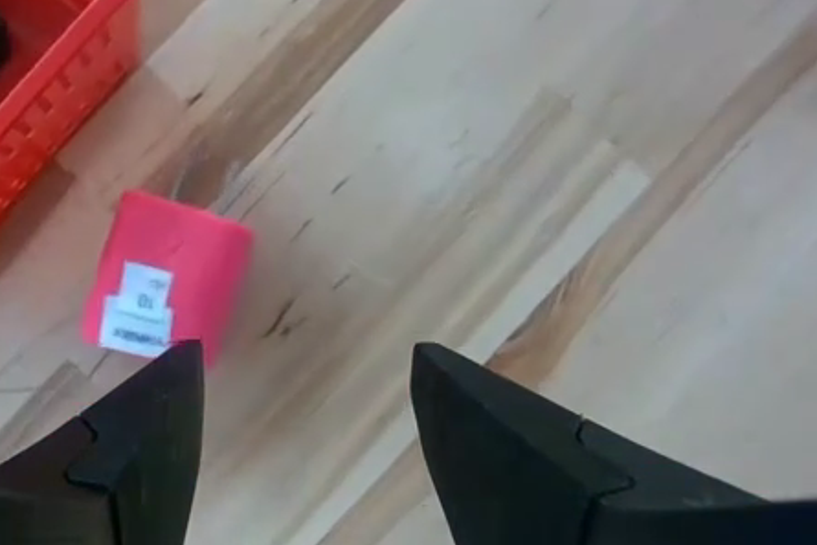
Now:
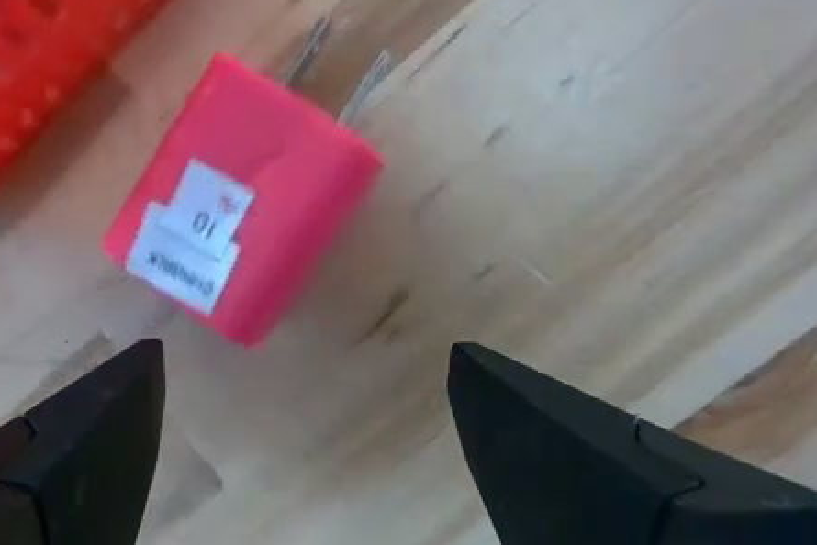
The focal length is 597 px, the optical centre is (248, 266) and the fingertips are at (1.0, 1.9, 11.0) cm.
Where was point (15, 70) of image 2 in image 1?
out of view
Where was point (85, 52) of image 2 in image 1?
[42, 153]
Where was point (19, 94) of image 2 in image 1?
out of view
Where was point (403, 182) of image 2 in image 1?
[283, 222]
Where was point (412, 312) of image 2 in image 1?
[295, 315]
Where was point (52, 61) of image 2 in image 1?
[22, 162]
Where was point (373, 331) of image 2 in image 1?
[270, 331]
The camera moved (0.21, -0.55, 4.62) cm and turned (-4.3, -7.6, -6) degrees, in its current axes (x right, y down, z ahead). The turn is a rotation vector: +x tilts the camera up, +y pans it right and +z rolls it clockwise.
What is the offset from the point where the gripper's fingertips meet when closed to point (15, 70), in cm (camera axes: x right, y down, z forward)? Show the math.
In image 1: out of view, so can't triangulate
Estimated depth ~ 9.9 cm
Right of the camera = (x - centre x) * depth / focal length = (15 - 248) * 9.9 / 597 = -3.9 cm
Down from the camera = (y - centre y) * depth / focal length = (70 - 266) * 9.9 / 597 = -3.3 cm
From the fingertips = (right, down, depth) - fingertips = (-3.9, -3.3, 9.9) - (1.0, 1.9, 11.0) = (-4.9, -5.2, -1.1) cm
Between the fingers? no
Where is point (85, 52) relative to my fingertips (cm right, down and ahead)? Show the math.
In image 1: (42, 153)
Lens distortion: small
Without the rotation = (42, 153) rotated by (4.3, 7.6, 6) degrees = (139, 94)
Parallax in x = 139 - 85 = 54 px
Pixels from centre = 139 - 248 = -109 px
Depth = (focal length * move right - pixels from centre * move ahead) / parallax = (597 * 0.21 - (-109) * 4.62) / 54 = (125.37 - (-503.58)) / 54 = 628.95 / 54 = 11.6 cm
Right of the camera = (x - centre x) * depth / focal length = (85 - 248) * 11.6 / 597 = -3.2 cm
Down from the camera = (y - centre y) * depth / focal length = (52 - 266) * 11.6 / 597 = -4.2 cm
From the fingertips = (right, down, depth) - fingertips = (-3.2, -4.2, 11.6) - (1.0, 1.9, 11.0) = (-4.2, -6.1, 0.6) cm
Between the fingers? no
